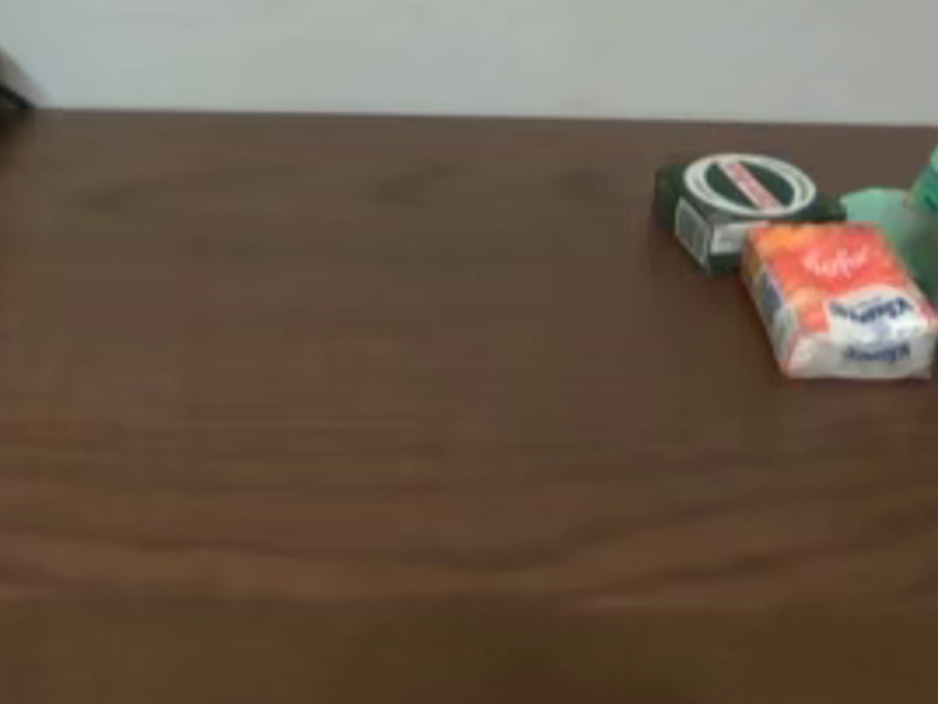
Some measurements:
The orange-and-white packet is roughly six centimetres across.
